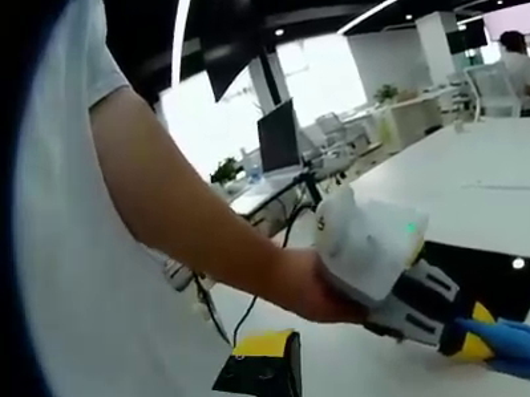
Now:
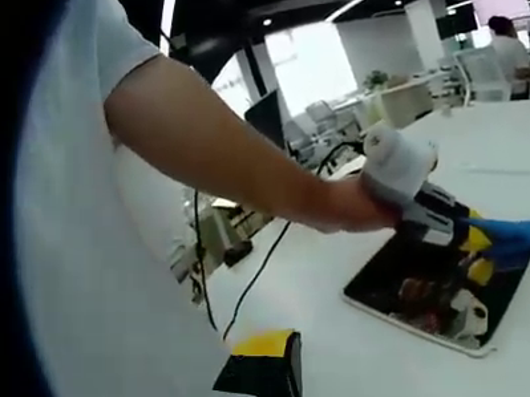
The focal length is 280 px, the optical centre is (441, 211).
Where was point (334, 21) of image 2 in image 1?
[345, 34]
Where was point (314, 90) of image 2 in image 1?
[324, 103]
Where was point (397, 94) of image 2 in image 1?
[407, 109]
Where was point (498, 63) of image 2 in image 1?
[509, 79]
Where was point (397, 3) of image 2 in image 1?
[408, 17]
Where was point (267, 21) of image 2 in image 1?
[279, 31]
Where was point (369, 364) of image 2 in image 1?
[375, 375]
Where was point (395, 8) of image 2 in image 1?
[405, 22]
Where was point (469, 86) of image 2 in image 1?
[479, 102]
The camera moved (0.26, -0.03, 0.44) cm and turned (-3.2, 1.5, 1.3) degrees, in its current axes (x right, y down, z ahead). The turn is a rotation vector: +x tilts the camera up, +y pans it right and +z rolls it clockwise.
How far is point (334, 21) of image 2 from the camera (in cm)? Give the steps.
In image 1: (345, 34)
Lens distortion: too large to triangulate
Depth ~ 431.0 cm
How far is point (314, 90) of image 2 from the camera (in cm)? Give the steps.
In image 1: (324, 103)
Lens distortion: too large to triangulate
Depth ~ 432.9 cm
